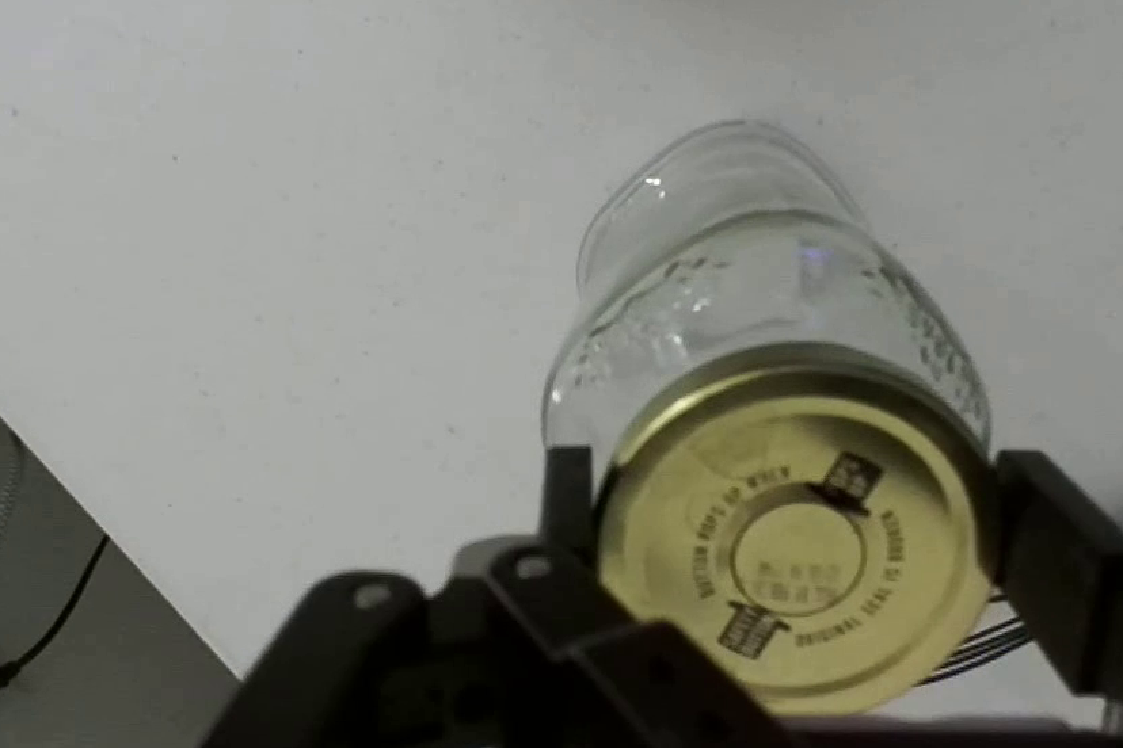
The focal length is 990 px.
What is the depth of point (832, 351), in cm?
15.7
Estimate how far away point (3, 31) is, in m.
0.303
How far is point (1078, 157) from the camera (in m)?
0.299
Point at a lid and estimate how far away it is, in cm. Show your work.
Position in the image: (795, 502)
Edges: (646, 411), (968, 631)
Span in the image = √((968 − 646)² + (631 − 411)²) = 390 px
Real span ≈ 6.4 cm
Depth = focal length × real span / span in the image = 990 × 6.4 / 390 = 16.2 cm
